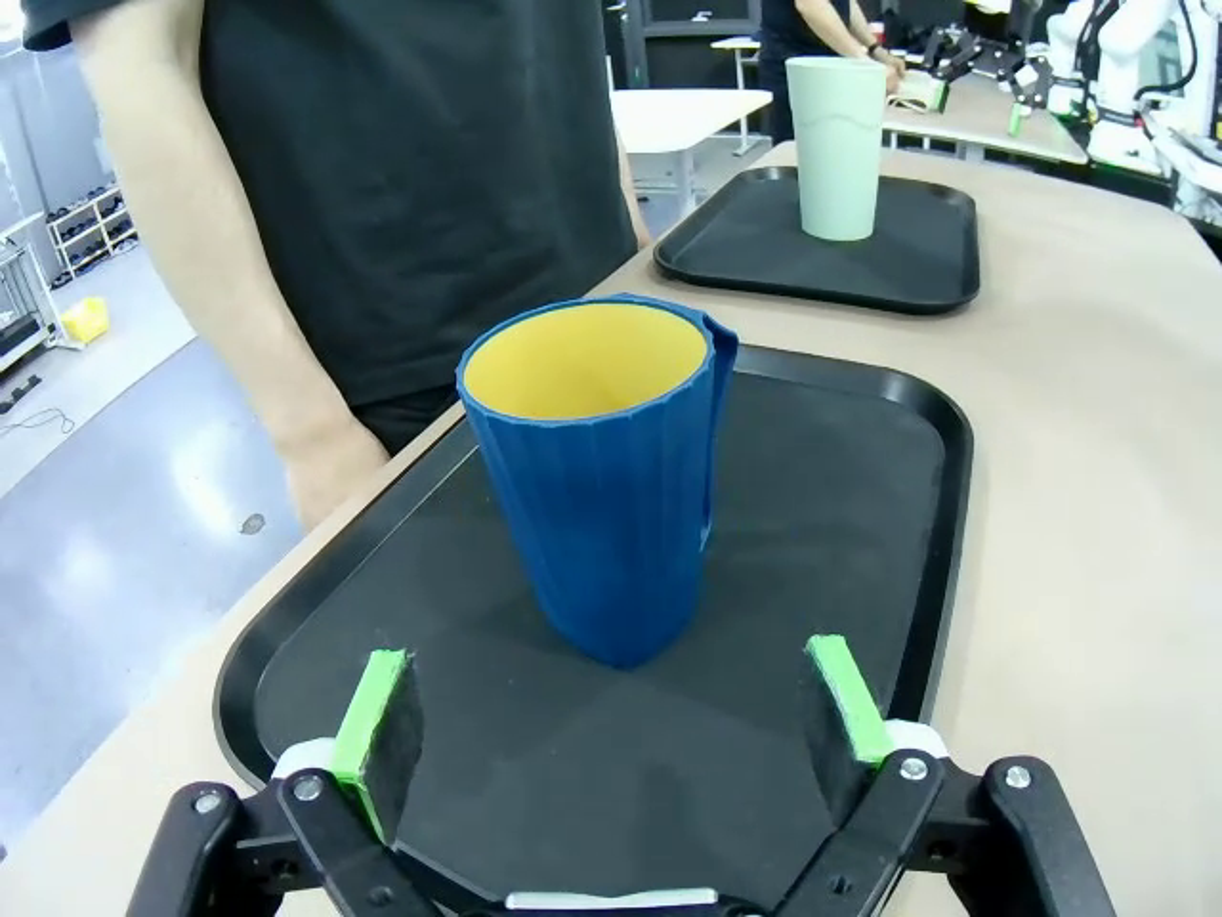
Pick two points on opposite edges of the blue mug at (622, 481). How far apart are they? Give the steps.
Physical span ≈ 7.5 cm
Opposite edges: (484, 461), (711, 494)
Span in the image = sqrt((711 - 484)^2 + (494 - 461)^2) = 229 px
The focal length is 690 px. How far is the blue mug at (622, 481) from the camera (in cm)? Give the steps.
Distance from the camera = focal length * physical span / span in the image = 690 * 7.5 / 229 = 22.6 cm
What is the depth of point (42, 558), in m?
1.76
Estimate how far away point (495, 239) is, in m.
0.45
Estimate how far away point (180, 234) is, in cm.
32.4
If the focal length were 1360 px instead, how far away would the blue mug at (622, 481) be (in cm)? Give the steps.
Distance from the camera = focal length * physical span / span in the image = 1360 * 7.5 / 229 = 44.5 cm
